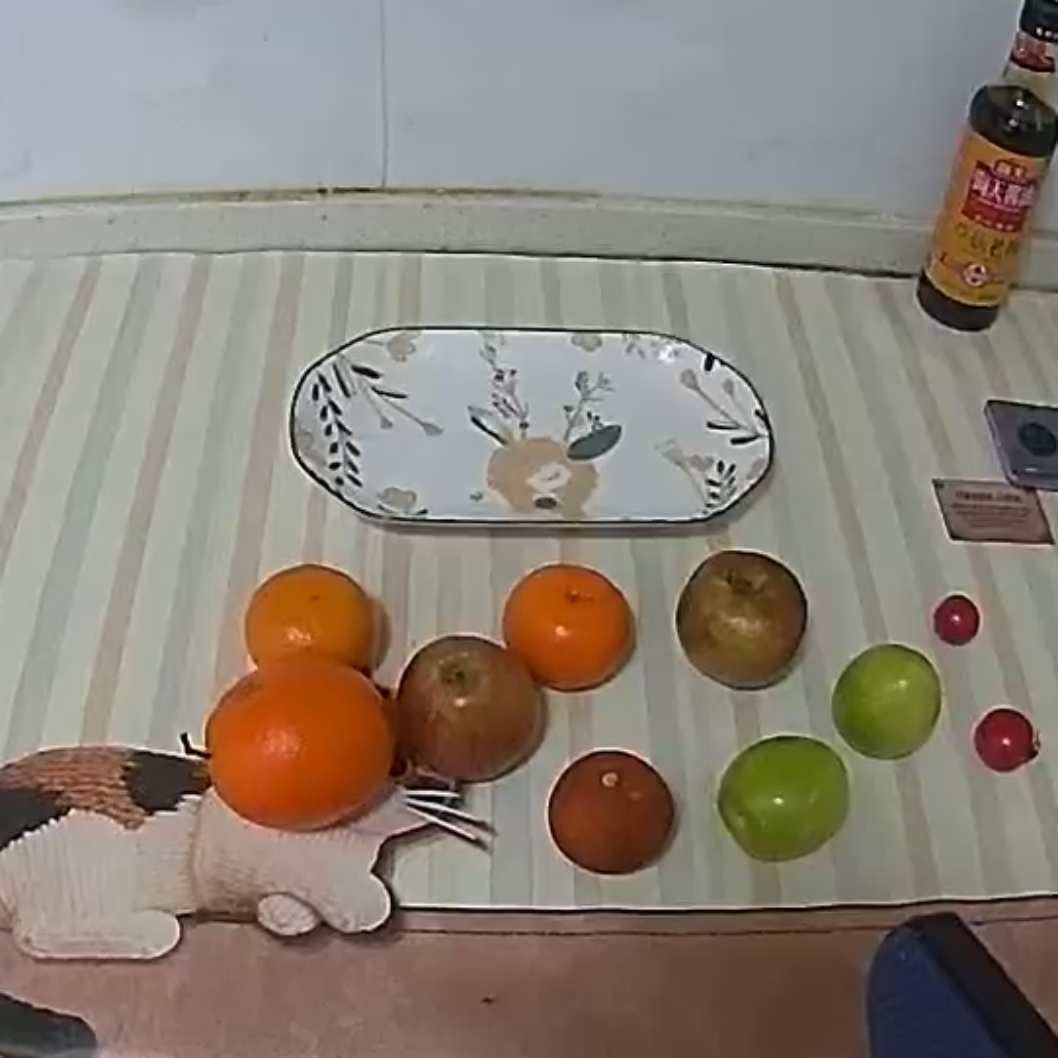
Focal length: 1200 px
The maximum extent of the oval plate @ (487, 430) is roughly 0.279 m.
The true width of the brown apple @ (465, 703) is 0.070 m.
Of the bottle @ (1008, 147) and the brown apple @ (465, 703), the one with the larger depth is the bottle.
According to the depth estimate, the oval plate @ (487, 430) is 0.694 m from the camera.
